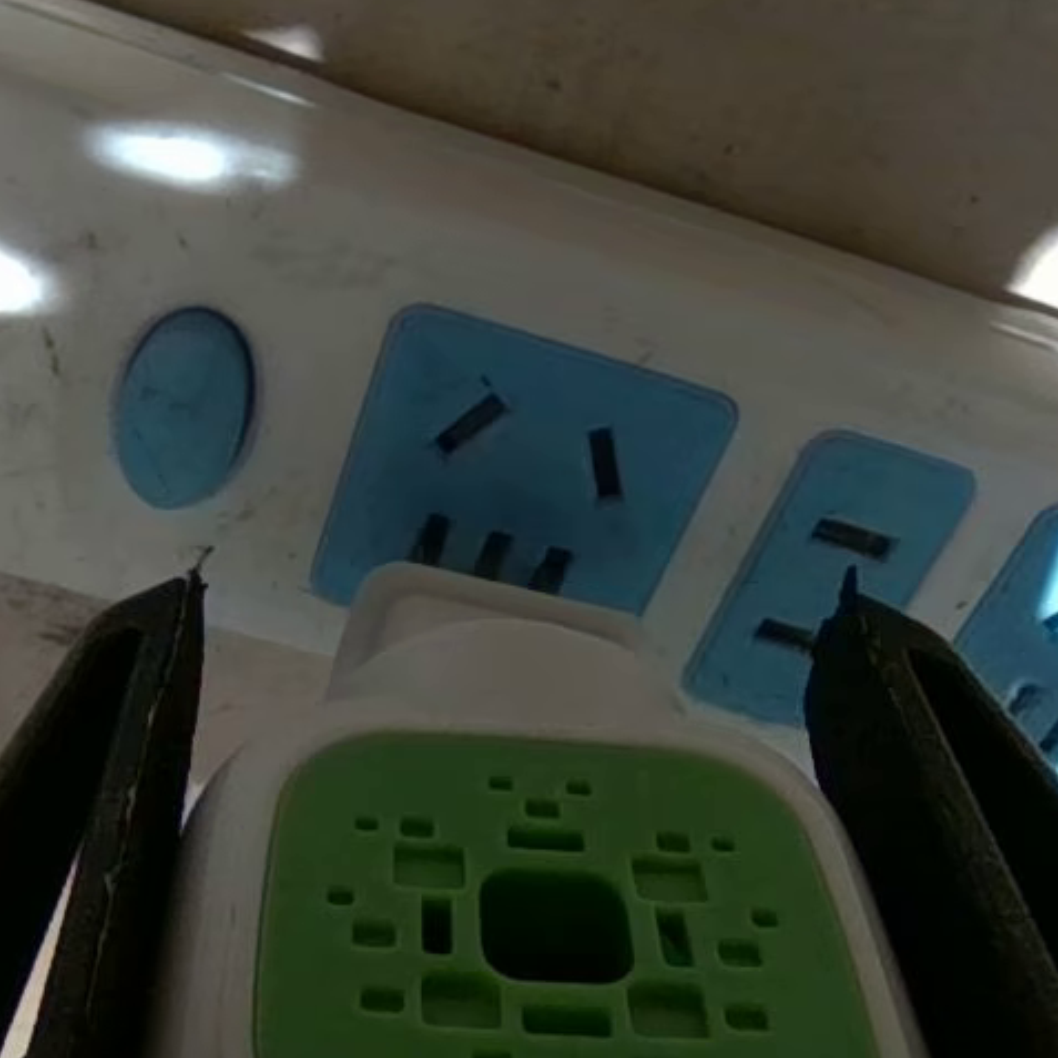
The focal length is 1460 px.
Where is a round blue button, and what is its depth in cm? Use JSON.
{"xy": [180, 409], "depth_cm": 15.0}
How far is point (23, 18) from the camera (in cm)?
13.8
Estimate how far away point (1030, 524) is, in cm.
15.0
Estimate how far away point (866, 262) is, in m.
0.16
